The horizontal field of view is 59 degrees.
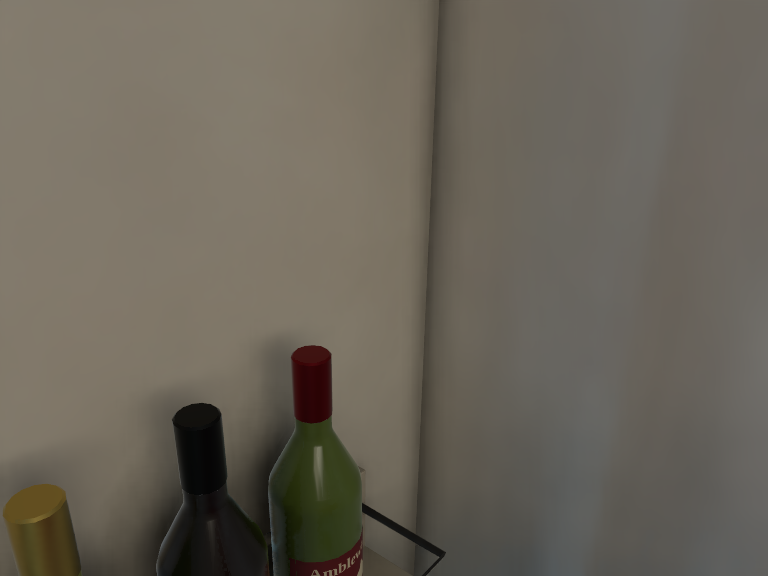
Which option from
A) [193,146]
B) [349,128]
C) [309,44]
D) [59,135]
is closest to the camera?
[59,135]

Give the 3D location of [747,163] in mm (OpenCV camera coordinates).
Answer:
(258, -88, 480)

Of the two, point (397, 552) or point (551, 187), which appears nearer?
point (551, 187)

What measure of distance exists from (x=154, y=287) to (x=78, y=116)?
0.117m

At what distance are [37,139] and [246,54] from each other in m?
0.150

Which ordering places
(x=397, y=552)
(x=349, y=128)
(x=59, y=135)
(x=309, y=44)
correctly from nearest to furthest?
(x=59, y=135) → (x=309, y=44) → (x=349, y=128) → (x=397, y=552)

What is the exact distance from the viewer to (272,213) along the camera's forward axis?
50.3cm

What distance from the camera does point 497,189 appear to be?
61.4 centimetres

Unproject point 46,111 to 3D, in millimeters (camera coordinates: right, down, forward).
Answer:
(-178, -93, 356)

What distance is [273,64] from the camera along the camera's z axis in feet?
1.532

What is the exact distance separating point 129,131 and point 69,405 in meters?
0.170

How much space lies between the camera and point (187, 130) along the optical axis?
427mm

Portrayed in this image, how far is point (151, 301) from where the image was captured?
0.440m

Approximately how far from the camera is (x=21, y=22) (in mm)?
336

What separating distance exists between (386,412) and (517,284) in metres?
0.195

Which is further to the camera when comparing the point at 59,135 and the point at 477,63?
the point at 477,63

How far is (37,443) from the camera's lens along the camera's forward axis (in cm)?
40.3

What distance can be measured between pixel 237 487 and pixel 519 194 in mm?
348

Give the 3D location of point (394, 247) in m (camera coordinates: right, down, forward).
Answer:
(0.010, -0.038, 0.639)

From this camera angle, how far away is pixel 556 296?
1.999ft

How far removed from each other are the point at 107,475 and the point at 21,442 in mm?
70

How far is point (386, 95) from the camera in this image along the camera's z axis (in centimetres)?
57.1

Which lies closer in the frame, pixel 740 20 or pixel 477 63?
pixel 740 20
